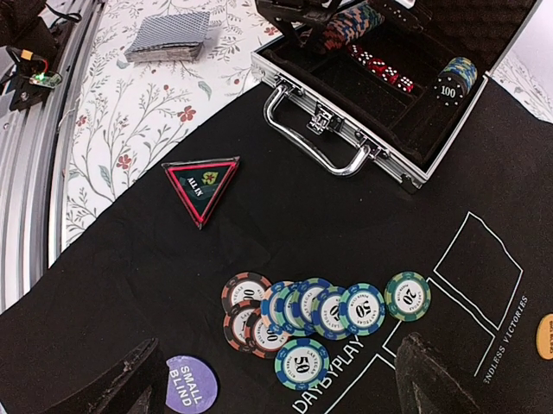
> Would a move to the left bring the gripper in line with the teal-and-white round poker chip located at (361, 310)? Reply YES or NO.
NO
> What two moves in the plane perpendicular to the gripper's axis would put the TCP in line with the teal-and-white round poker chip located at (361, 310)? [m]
right: 0.061 m, down: 0.070 m
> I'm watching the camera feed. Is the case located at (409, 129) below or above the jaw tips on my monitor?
above
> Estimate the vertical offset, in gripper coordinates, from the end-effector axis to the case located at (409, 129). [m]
up: 0.043 m
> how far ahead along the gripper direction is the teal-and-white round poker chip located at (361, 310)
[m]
about 0.088 m
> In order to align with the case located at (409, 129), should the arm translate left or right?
right
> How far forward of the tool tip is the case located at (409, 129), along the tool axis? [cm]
about 20.4 cm
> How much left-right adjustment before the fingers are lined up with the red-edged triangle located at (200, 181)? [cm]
left: 6.5 cm
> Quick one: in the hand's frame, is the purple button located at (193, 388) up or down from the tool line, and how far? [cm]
down: 11.0 cm
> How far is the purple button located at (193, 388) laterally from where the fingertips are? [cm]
left: 6.3 cm
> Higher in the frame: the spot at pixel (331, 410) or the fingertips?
the fingertips
